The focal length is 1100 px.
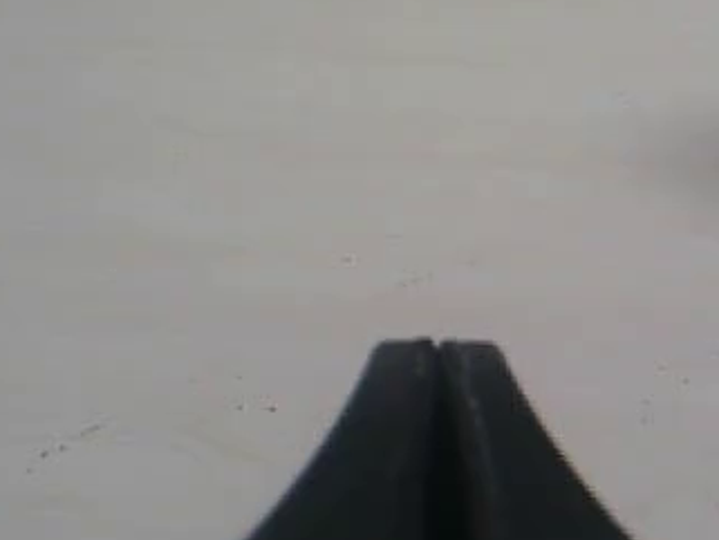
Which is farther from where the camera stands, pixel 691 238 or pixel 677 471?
pixel 691 238

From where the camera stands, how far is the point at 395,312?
0.373 metres

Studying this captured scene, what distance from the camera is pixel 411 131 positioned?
0.448 meters

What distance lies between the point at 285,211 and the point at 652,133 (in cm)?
15.7

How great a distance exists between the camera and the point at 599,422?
0.340 metres

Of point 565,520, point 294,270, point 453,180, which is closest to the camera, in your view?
point 565,520

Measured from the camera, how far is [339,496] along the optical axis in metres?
0.087

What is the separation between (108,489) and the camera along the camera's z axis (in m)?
0.325

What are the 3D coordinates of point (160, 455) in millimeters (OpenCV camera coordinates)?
(-57, 53, 333)

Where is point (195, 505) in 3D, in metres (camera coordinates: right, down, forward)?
(-0.045, 0.064, 0.321)

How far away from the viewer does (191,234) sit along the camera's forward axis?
0.402 meters

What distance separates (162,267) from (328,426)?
90mm

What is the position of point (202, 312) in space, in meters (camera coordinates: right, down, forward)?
(-0.051, 0.013, 0.373)

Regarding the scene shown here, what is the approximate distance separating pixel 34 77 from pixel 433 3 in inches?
7.34

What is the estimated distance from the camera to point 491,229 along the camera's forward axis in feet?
1.324

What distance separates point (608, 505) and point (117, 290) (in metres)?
0.174

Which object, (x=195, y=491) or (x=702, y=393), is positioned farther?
(x=702, y=393)

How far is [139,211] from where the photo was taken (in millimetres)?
411

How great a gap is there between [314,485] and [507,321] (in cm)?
28.6

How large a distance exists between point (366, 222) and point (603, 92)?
135 mm

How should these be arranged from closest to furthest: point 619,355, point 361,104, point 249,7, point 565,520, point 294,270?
point 565,520, point 619,355, point 294,270, point 361,104, point 249,7

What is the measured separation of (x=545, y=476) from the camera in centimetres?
9.0
